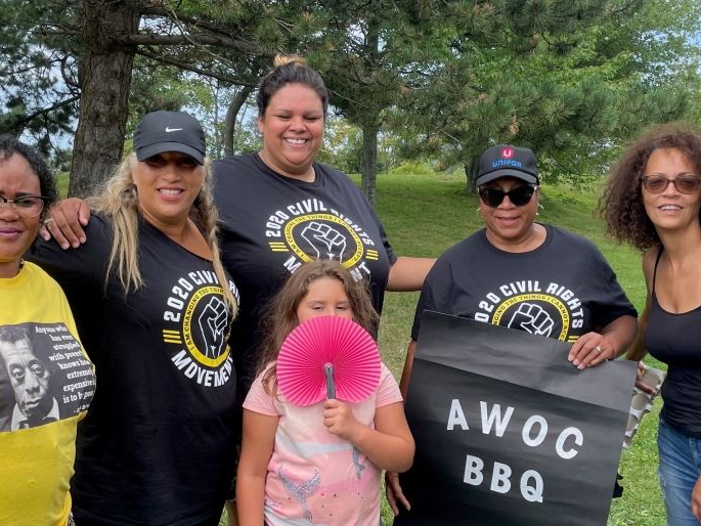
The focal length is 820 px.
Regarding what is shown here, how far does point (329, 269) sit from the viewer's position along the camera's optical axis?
2.83m

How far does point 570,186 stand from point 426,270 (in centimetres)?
3160

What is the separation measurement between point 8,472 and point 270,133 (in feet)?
5.33

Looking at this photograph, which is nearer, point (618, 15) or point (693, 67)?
point (618, 15)

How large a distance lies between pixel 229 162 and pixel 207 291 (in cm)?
83

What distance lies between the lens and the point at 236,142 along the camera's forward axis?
42401 mm

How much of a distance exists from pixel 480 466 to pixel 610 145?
10.2m

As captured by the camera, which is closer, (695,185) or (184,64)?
(695,185)

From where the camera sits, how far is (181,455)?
2.75m

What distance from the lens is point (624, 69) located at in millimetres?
29350

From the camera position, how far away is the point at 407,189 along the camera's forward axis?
88.1ft

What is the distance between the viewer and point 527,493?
3.03 metres

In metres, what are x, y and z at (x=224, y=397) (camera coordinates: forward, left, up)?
(2.82, 0.43, -0.46)

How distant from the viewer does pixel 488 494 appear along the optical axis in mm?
3065

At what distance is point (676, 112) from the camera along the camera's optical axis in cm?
1032

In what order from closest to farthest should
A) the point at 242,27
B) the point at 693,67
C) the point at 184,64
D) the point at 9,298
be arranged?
the point at 9,298 < the point at 242,27 < the point at 184,64 < the point at 693,67

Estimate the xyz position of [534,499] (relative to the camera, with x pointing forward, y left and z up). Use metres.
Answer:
(3.02, -0.69, -0.88)

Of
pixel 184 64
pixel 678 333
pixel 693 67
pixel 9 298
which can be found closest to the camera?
pixel 9 298

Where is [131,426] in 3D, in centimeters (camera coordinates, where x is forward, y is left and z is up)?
(269, 70, -53)

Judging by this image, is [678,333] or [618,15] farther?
[618,15]

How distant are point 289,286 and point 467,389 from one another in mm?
824

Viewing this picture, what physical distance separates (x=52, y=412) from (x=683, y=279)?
6.80 feet

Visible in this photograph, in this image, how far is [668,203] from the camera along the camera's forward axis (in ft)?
9.21
